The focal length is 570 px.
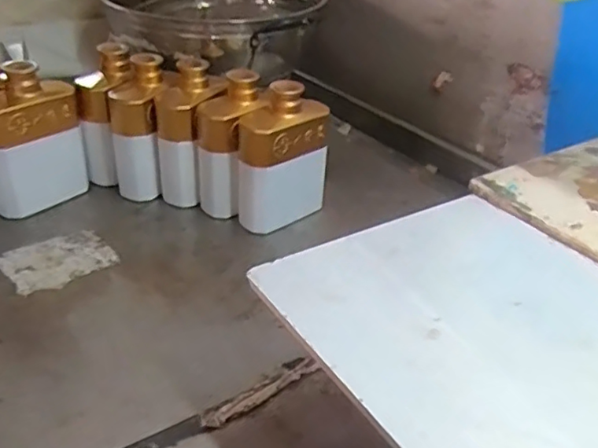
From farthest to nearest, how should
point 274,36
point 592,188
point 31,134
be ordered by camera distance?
1. point 274,36
2. point 31,134
3. point 592,188

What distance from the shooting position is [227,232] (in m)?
0.66

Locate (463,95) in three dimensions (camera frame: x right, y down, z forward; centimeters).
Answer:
(22.1, -17.4, 76.6)

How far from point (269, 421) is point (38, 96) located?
42.2 centimetres

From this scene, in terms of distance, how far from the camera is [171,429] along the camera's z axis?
43.7cm

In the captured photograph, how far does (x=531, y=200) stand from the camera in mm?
487

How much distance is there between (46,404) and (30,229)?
10.10 inches

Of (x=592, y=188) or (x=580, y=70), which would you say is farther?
(x=580, y=70)

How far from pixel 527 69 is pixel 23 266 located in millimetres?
606

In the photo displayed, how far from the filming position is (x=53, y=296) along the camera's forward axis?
55.6cm

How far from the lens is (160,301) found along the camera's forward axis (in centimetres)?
55.5

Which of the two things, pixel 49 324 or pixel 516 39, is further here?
pixel 516 39

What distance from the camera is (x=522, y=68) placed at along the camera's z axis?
0.68 meters

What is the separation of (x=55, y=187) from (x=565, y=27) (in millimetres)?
607

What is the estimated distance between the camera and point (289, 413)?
0.45m

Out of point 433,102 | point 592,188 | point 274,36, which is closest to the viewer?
point 592,188

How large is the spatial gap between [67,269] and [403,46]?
537 mm

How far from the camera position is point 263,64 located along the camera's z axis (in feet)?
2.37

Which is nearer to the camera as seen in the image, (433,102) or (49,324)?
(49,324)

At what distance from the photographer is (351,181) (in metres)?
0.87

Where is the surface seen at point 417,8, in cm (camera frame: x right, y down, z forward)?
(15.9, -29.0, 76.1)

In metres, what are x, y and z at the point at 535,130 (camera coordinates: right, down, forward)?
(0.288, -0.114, 0.692)

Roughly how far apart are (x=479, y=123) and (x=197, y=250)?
0.41 meters
